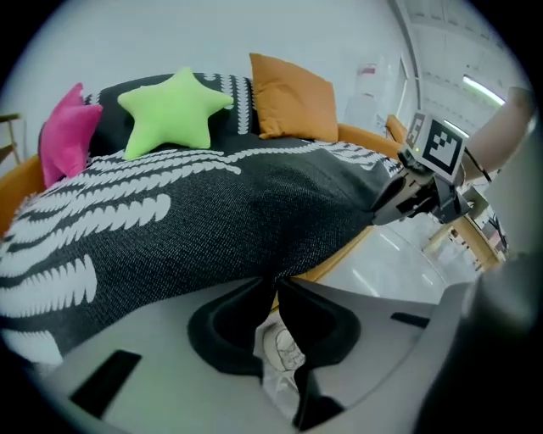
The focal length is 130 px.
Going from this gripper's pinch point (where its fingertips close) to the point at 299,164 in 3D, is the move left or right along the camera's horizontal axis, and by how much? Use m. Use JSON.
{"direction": "right", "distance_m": 0.056}

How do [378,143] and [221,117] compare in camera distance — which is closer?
[221,117]

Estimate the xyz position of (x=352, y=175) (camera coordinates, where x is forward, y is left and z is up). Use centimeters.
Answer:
(26.3, -19.3, 9.5)

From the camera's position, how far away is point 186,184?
0.144 metres

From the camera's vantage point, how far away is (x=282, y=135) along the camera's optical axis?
18.13 inches

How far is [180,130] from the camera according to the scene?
0.915 feet

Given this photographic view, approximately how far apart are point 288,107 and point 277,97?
5.3cm

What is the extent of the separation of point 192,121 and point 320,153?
0.383 m

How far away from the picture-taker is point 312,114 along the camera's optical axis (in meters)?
0.479

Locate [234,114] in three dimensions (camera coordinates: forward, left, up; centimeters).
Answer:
(44.1, 14.6, 41.7)

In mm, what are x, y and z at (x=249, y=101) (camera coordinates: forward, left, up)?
(443, 86, 495)

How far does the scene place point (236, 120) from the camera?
1.501 ft

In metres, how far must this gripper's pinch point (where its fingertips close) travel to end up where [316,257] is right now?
0.042

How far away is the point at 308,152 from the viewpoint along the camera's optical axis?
337 millimetres

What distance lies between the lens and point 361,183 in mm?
243

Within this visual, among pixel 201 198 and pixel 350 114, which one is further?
pixel 350 114

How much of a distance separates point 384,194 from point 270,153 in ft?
0.845

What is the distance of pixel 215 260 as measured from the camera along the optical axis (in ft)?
0.335

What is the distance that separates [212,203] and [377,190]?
1.052 feet

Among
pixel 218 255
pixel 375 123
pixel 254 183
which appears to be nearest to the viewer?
pixel 218 255

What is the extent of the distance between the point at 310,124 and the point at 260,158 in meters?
0.420

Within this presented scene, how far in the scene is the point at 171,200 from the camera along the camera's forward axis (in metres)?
0.126

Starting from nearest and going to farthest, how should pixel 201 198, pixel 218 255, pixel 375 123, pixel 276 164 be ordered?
pixel 218 255, pixel 201 198, pixel 276 164, pixel 375 123

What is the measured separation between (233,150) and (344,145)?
63.6 cm

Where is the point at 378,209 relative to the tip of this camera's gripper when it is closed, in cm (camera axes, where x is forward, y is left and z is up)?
(7.6, -18.3, 6.4)
